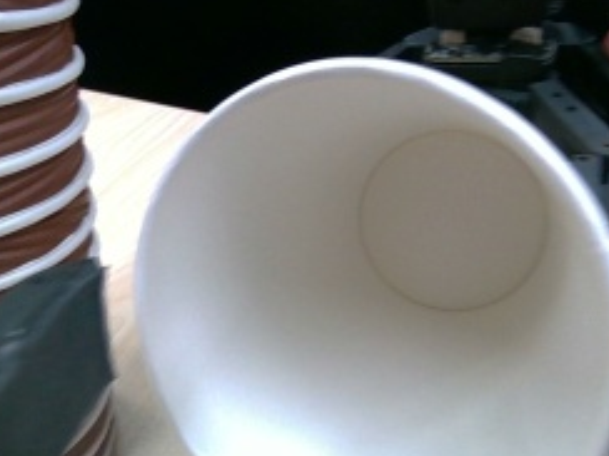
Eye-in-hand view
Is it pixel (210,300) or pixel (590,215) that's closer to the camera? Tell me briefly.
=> For pixel (210,300) versus pixel (590,215), closer to the camera is pixel (590,215).
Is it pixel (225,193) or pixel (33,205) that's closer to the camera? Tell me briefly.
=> For pixel (225,193) versus pixel (33,205), closer to the camera is pixel (225,193).
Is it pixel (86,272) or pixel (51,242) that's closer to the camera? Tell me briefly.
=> For pixel (86,272) versus pixel (51,242), closer to the camera is pixel (86,272).
